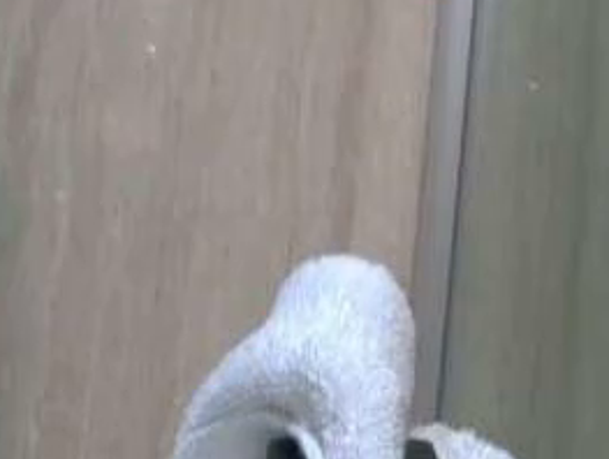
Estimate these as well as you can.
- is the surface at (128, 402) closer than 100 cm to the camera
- Yes
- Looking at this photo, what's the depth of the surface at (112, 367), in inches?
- Approximately 30.2 in
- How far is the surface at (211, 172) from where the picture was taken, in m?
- Approximately 0.793 m
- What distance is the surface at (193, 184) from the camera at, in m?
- Approximately 0.788 m
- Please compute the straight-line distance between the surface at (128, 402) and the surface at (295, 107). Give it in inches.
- Approximately 11.3 in
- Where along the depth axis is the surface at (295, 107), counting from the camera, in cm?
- Approximately 81.2 cm
